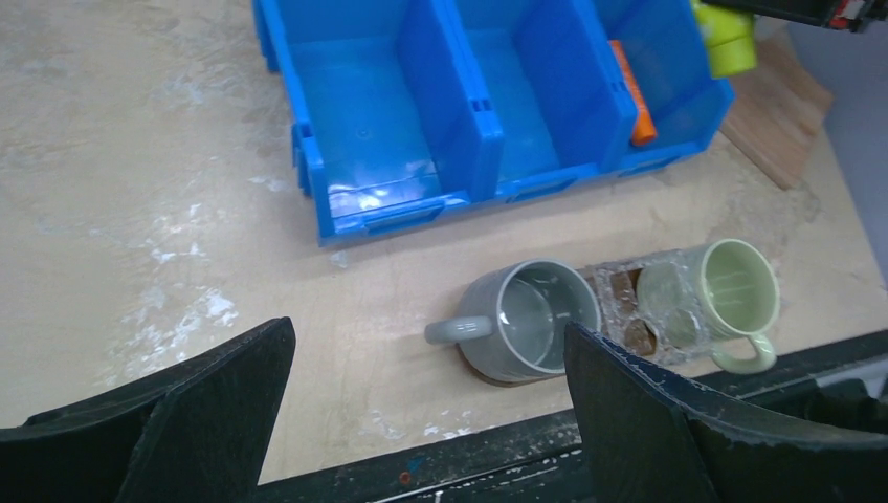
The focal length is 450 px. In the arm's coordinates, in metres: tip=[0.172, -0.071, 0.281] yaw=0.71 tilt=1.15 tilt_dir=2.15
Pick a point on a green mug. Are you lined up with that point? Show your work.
Green mug: pixel (726, 271)
Spot straight below the gripper: (354, 365)
Offset right in the picture ≈ 0.359 m
Offset up in the picture ≈ 0.095 m
Picture right, in the arm's axes = (cos(yaw), sin(yaw)) = (cos(0.71), sin(0.71)) = (0.758, 0.652)
Picture up, in the arm's axes = (-sin(yaw), cos(yaw)) = (-0.652, 0.758)
Move = offset right × picture right + offset up × picture up = 0.359 × (0.758, 0.652) + 0.095 × (-0.652, 0.758) = (0.210, 0.306) m
New position = tip + move = (0.172, -0.071) + (0.210, 0.306) = (0.382, 0.235) m
Distance to move = √(0.210² + 0.306²) = 0.371 m
Lined up (within 0.02 m)? 0.371 ≥ 0.02, so no
